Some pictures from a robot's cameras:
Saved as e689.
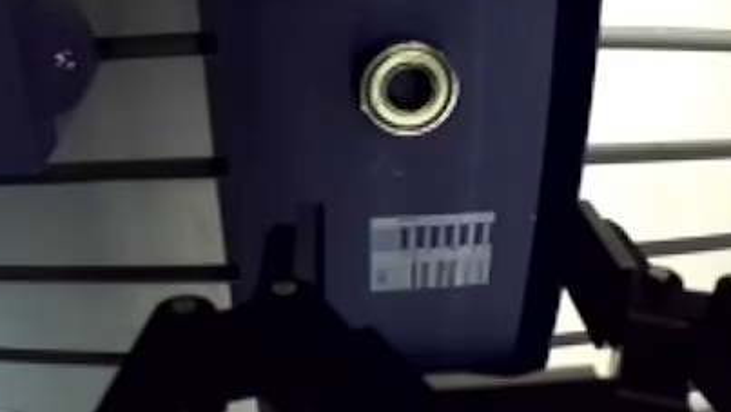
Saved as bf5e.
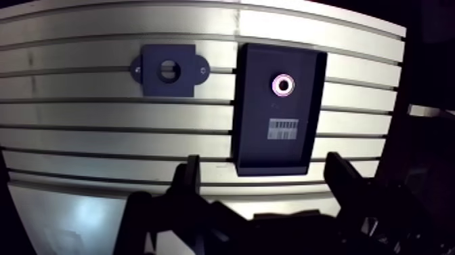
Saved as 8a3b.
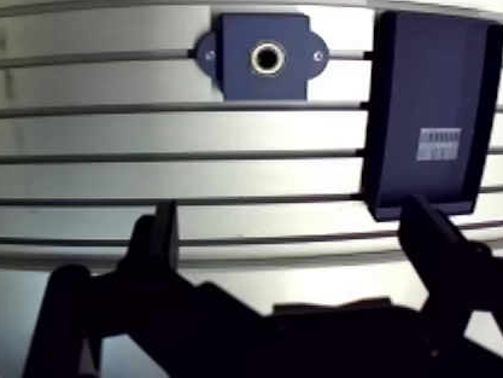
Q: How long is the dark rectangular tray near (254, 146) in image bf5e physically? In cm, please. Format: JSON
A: {"result_cm": 20.8}
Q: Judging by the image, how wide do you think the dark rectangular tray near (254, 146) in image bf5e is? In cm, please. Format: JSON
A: {"result_cm": 13.8}
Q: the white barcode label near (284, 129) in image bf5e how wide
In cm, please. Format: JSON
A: {"result_cm": 3.5}
